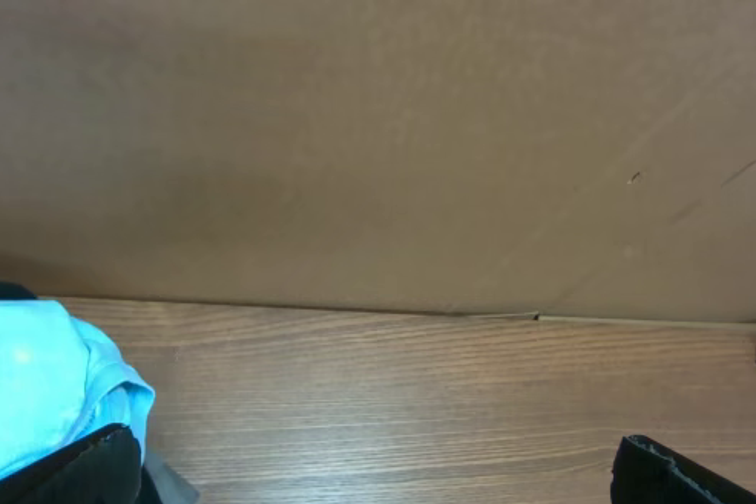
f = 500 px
Operator: In the left-right direction, how far is the blue fabric seen at (11,377) from the fingers (centimeters)? Leave out the unit. Count right as positive.
Robot: -20.1
Operator: Determine the axial distance between the fingertips and the blue fabric seen at (11,377). Measure in centimeters. Leave out the unit.
Robot: 14.8
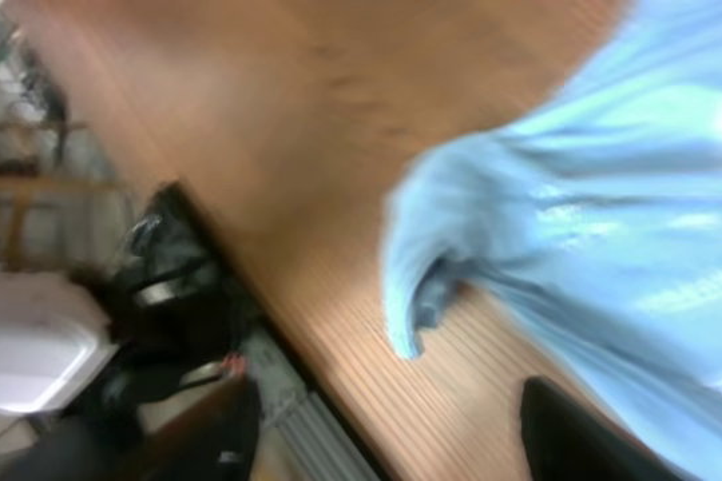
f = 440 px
Operator: In the left-right direction, how far is the blue fabric seen at (621,209) from the fingers (centimeters)? Leave out the unit. Positive means right.
Robot: 13.8
Operator: Determine the axial distance between the fingertips and the blue fabric seen at (621,209). Measure in centimeters. Leave out the unit.
Robot: 17.2
